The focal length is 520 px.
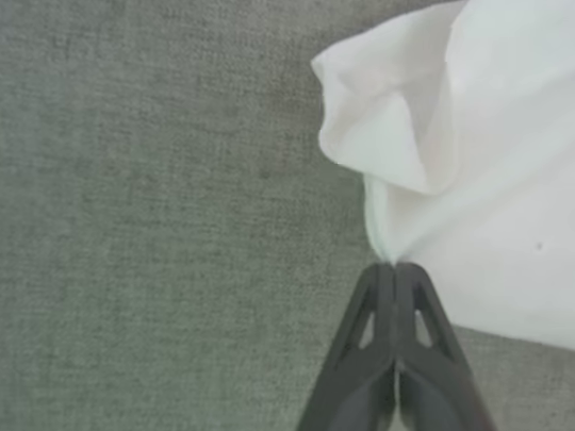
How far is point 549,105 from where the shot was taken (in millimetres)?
120

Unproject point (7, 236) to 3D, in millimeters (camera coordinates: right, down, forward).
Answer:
(-60, 4, 129)

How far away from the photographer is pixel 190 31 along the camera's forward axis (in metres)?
0.13

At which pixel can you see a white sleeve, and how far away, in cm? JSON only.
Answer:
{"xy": [491, 175], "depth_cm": 11.8}

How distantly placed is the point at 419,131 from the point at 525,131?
0.092 feet

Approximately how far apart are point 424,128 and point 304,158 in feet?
0.10

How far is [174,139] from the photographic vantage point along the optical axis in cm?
12.9

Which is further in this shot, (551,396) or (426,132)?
(551,396)

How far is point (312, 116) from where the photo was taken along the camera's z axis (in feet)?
0.43

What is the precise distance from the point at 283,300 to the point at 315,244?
16 mm

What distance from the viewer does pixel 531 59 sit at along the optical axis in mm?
119

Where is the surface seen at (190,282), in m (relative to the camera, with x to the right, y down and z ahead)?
(-0.022, 0.016, 0.133)

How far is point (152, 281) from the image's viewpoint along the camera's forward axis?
13.2 cm

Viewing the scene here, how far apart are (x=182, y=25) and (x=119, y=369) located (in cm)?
8.2

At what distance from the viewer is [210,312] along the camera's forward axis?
134 millimetres

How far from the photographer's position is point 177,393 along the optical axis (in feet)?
0.45
